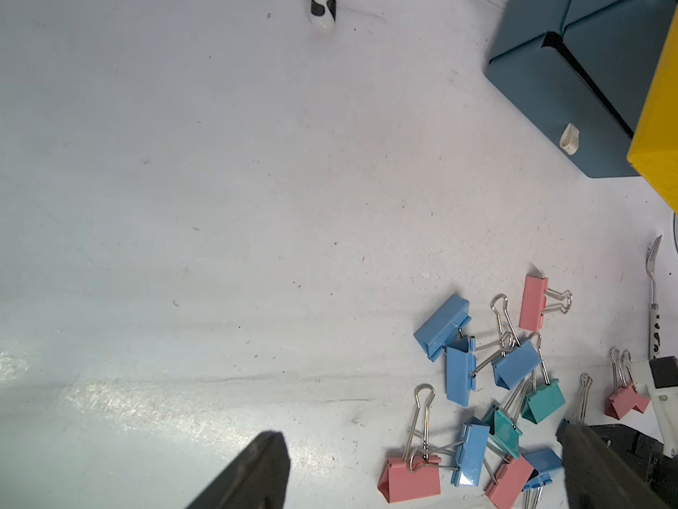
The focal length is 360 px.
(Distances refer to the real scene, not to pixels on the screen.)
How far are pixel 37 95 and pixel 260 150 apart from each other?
3.93 inches

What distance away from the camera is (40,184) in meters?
0.21

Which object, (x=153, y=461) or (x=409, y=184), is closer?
(x=153, y=461)

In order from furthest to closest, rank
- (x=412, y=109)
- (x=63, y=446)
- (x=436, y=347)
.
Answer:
(x=436, y=347) → (x=412, y=109) → (x=63, y=446)

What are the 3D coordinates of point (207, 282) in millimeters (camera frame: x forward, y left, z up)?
(238, 75, -15)

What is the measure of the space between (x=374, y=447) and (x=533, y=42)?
12.55 inches

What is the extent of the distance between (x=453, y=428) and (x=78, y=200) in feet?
1.03

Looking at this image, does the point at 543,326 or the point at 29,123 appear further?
the point at 543,326

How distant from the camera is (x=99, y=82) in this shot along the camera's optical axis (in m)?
0.21

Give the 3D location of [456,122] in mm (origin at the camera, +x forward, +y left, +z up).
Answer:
(291, -102, 105)

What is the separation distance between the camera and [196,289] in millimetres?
237

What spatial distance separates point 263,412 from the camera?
26.0 centimetres

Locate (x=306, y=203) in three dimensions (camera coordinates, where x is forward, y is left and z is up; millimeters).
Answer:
(254, 19, 32)

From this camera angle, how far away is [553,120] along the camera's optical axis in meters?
0.29

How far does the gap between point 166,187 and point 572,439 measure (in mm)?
222

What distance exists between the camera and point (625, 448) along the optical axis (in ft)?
1.03

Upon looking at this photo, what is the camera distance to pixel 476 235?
12.26 inches

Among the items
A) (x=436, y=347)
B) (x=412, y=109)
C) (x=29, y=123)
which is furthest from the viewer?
(x=436, y=347)

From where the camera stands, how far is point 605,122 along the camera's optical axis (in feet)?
0.87

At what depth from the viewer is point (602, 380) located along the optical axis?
0.42 metres

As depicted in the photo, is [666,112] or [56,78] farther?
[56,78]

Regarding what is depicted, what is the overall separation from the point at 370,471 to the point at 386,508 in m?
0.04

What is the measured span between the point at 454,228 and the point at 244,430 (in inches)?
8.19
